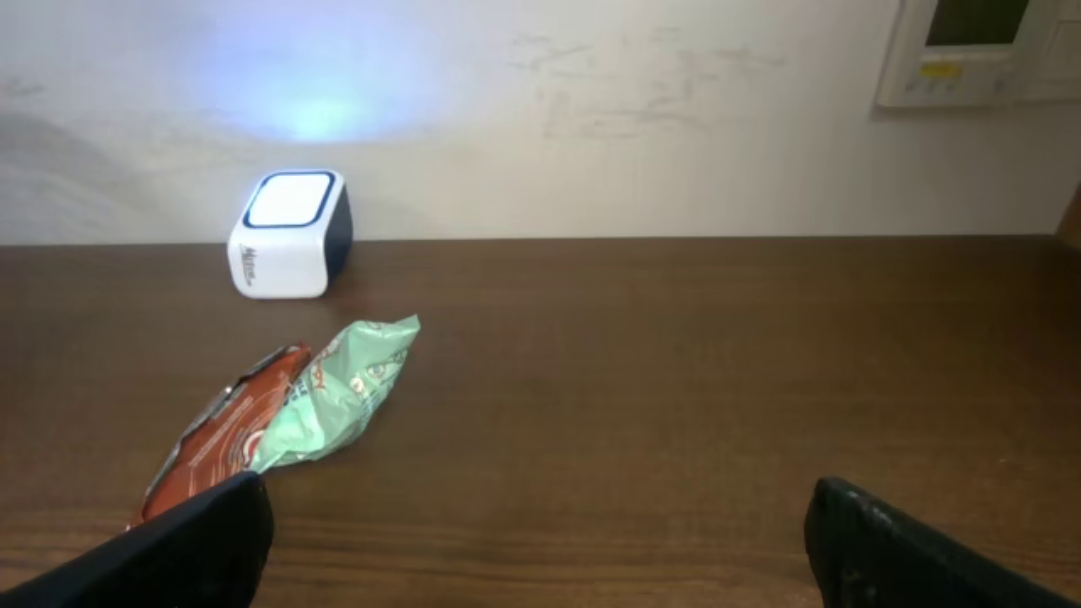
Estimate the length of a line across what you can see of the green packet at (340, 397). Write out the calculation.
True size ≈ 5.1 cm
Endpoints: (301, 371), (371, 418)
Size in the image = √((371 - 301)² + (418 - 371)²) = 84 px
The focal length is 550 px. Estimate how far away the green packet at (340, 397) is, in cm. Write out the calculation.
Distance from the camera = focal length × true size / size in the image = 550 × 5.1 / 84 = 33.4 cm
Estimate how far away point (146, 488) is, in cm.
32.0
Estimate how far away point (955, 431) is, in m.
0.348
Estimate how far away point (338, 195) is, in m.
0.544
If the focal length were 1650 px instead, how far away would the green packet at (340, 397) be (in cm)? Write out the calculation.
Distance from the camera = focal length × true size / size in the image = 1650 × 5.1 / 84 = 100.2 cm
